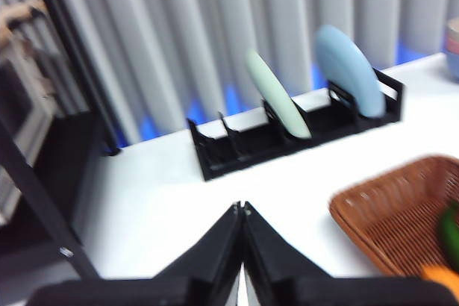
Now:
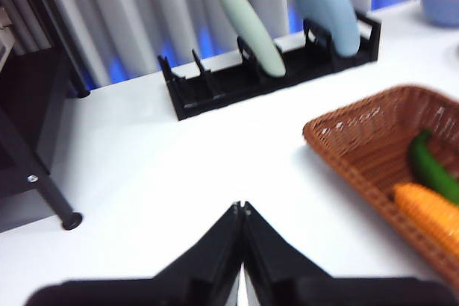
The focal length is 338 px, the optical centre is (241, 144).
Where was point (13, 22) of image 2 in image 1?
[56, 90]
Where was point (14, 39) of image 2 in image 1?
[56, 105]
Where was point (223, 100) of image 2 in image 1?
[248, 160]
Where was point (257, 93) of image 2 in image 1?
[282, 153]
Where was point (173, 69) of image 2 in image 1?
[201, 127]
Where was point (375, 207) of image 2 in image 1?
hidden
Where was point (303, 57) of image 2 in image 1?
[327, 117]
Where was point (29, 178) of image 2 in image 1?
[62, 251]
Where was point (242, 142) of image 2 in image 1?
[267, 208]
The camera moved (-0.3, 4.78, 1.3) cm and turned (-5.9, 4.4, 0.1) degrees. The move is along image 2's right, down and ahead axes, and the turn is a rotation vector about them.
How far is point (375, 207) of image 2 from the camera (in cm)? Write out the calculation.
Same point in image 1: hidden, so can't triangulate
Depth ≈ 33.5 cm
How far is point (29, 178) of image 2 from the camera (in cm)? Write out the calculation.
Same point in image 1: (62, 251)
Lens distortion: small
Corrected for the turn = (62, 251) rotated by (5.9, -4.4, -0.1) degrees = (33, 218)
Disparity in y = 218 − 178 = 40 px
Pixels from centre = 218 − 144 = 74 px
Depth = (focal length × move down − pixels from centre × move ahead) ÷ disparity = (338 × 4.78 − 74 × 1.3) ÷ 40 = (1615.64 − 96.2) ÷ 40 = 1519.44 ÷ 40 = 38.0 cm
